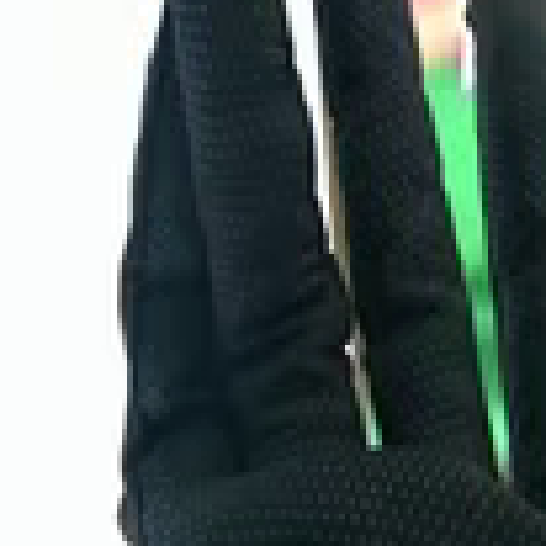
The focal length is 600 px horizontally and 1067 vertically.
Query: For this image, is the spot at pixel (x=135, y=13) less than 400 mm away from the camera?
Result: Yes.
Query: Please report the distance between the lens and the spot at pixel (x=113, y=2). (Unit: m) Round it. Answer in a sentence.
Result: Along the camera's viewing axis, the spot at pixel (x=113, y=2) is 0.26 m out.
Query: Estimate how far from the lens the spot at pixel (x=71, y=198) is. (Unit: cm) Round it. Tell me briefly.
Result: The depth of the spot at pixel (x=71, y=198) is 24 cm.
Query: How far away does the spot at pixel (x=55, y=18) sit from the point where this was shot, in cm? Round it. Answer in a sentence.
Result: The camera is separated from the spot at pixel (x=55, y=18) by 23 cm.
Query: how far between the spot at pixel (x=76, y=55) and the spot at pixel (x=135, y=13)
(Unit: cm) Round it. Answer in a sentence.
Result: The distance of the spot at pixel (x=76, y=55) from the spot at pixel (x=135, y=13) is about 4 cm.
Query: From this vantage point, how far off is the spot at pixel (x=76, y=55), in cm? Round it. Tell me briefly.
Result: The spot at pixel (x=76, y=55) sits 24 cm from the camera.
